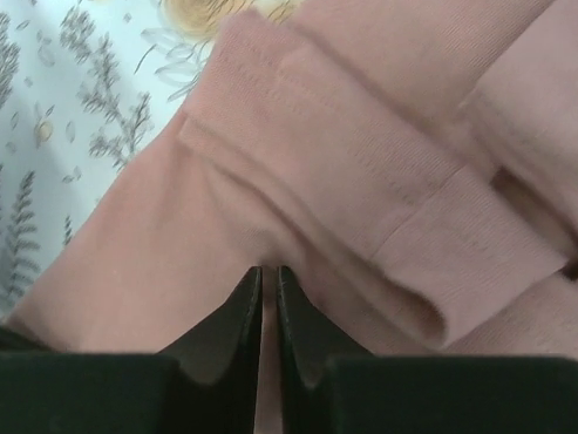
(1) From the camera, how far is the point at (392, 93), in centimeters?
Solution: 13.4 centimeters.
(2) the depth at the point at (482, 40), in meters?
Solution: 0.127 meters.
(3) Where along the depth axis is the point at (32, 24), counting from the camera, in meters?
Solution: 0.196 meters.
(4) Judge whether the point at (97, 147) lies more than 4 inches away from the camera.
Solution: Yes.
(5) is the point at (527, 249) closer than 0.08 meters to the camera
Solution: No.
